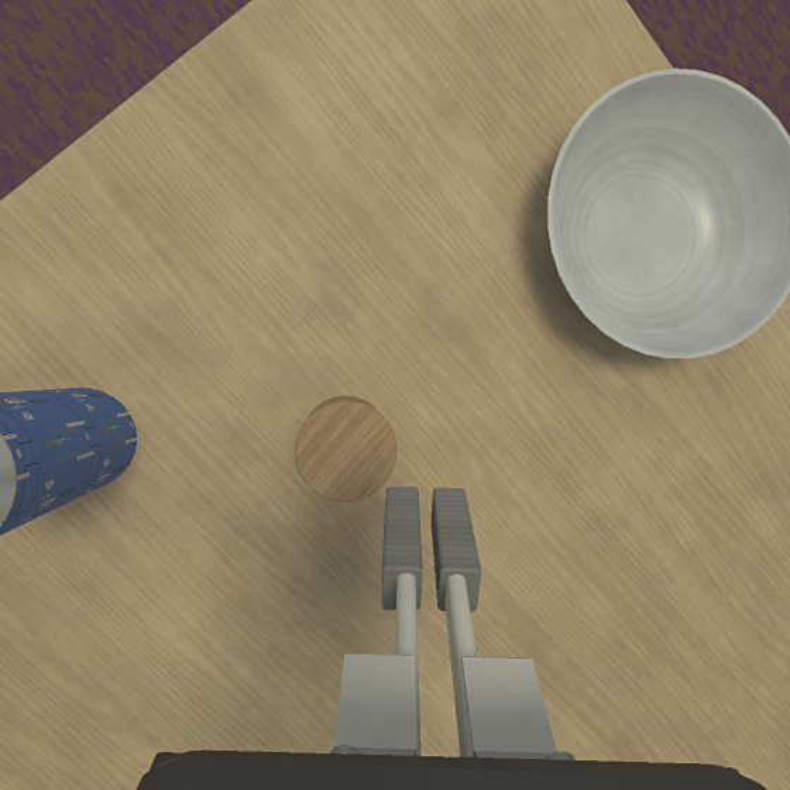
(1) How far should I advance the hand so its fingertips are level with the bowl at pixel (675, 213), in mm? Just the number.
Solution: 239
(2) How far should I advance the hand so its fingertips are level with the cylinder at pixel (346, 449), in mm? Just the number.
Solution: 99
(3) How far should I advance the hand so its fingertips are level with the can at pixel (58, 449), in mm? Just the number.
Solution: 59
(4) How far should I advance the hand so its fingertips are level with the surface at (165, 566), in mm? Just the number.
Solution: 105
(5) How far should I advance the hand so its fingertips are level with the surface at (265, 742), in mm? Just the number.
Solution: 63
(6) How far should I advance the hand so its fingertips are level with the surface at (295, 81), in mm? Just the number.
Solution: 240
